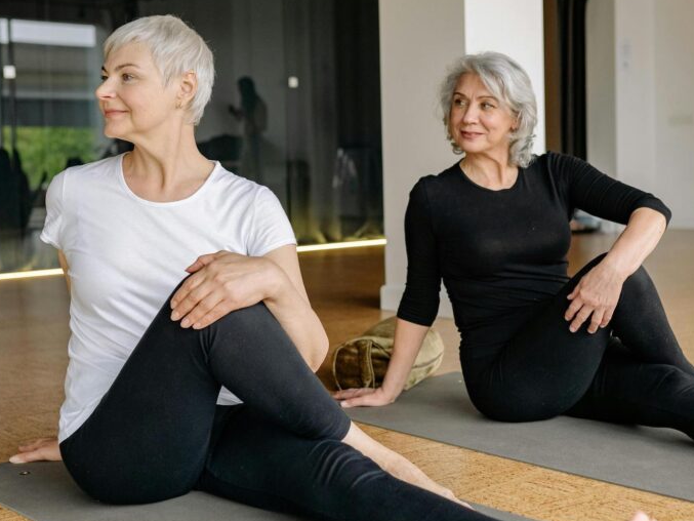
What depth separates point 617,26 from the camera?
29.5 feet

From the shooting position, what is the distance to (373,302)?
484 cm

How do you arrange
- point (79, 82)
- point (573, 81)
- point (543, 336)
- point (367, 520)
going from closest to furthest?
point (367, 520), point (543, 336), point (79, 82), point (573, 81)

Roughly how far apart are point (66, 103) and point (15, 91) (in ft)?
1.12

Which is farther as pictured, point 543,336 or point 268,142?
point 268,142

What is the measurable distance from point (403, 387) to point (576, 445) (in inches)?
21.8

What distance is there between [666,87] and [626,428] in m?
7.31

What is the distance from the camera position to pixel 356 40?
8.47 m

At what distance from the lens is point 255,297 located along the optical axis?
61.8 inches

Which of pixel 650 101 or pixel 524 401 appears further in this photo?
pixel 650 101

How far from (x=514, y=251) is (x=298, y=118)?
19.8 feet

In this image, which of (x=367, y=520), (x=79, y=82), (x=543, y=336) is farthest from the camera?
(x=79, y=82)

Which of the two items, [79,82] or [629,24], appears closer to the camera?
[79,82]

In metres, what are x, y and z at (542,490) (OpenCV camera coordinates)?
(0.36, 0.42, 1.92)

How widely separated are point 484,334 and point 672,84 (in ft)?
24.0

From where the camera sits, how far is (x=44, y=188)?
6869mm

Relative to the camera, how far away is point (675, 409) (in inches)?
82.4

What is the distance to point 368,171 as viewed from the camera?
8643 mm

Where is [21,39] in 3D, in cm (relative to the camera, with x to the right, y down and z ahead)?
(-209, -142, 680)

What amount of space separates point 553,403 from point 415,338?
14.0 inches

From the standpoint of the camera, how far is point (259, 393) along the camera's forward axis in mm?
1567

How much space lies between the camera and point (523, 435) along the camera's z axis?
2308 mm

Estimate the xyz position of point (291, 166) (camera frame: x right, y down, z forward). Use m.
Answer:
(-0.43, -0.73, 8.21)
